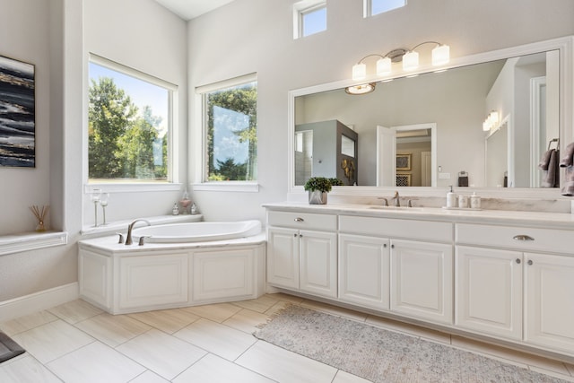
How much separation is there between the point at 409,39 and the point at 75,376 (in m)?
3.41

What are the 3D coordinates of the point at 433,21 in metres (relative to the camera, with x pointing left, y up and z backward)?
(-1.26, 1.46, -2.34)

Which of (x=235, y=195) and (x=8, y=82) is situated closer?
(x=8, y=82)

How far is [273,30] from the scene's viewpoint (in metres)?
3.12

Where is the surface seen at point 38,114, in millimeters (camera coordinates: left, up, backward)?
(2231, 691, -2438)

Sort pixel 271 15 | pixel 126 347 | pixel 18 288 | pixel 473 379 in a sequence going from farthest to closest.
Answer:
pixel 271 15, pixel 18 288, pixel 126 347, pixel 473 379

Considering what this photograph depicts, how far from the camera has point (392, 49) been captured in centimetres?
250

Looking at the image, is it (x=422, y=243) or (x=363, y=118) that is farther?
(x=363, y=118)

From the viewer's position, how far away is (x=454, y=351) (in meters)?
1.73

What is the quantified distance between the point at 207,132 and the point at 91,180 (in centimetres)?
153

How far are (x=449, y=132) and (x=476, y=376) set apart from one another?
1.75 meters

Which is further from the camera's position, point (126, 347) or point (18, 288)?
point (18, 288)

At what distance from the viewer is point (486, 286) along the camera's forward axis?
5.58 ft

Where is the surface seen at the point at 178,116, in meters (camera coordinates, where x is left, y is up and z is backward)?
(1.49, 1.04, -3.75)

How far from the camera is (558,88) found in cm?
196

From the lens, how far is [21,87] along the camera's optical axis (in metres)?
2.33

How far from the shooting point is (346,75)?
2721 millimetres

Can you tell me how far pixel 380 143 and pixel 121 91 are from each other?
2952 mm

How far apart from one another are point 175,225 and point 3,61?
2017mm

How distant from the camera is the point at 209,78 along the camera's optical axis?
3650 mm

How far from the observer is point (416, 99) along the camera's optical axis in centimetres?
244

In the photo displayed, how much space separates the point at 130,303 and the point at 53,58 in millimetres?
2294

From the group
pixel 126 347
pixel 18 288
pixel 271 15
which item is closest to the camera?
pixel 126 347
